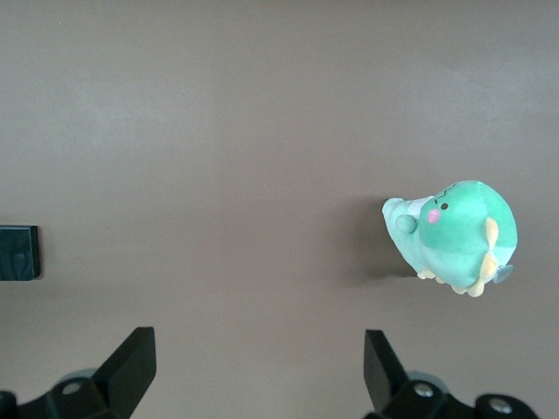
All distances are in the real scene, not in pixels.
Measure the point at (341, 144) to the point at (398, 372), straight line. 17.9 inches
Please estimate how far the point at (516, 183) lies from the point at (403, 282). 9.3 inches
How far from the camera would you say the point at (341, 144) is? 21.2 inches
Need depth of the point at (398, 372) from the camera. 4.5 inches
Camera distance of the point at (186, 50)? 20.4 inches
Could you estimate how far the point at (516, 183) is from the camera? 21.7 inches
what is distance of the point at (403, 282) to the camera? 22.4 inches
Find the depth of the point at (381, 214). 21.8 inches
